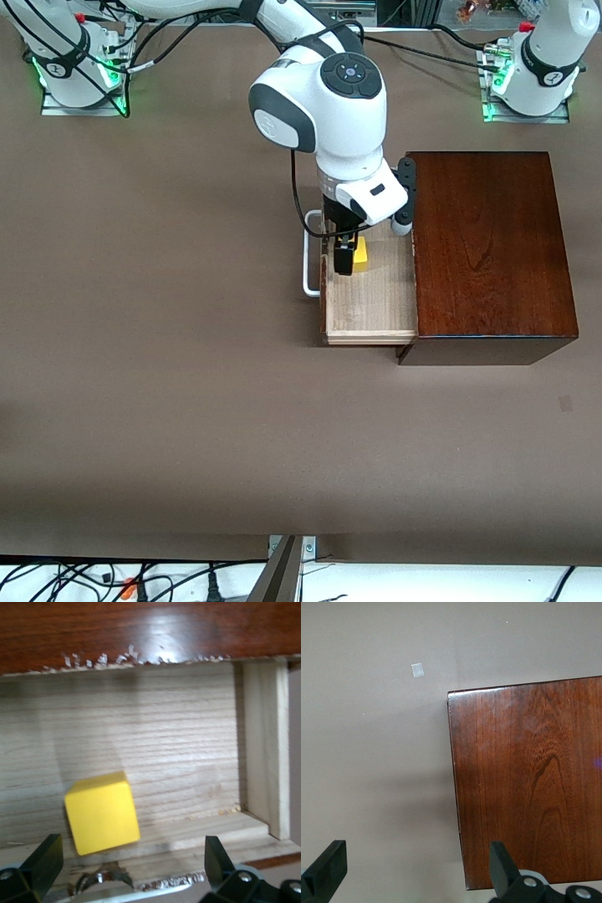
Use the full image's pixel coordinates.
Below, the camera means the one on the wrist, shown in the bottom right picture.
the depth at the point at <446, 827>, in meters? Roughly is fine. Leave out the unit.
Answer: 0.63
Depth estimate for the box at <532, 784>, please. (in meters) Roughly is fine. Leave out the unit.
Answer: 0.40
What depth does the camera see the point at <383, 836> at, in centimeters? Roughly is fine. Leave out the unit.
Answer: 62
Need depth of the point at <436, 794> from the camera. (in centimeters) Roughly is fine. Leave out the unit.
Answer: 61
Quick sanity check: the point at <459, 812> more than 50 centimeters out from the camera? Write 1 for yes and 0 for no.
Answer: 0
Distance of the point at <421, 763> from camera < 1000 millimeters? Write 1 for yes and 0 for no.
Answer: 1
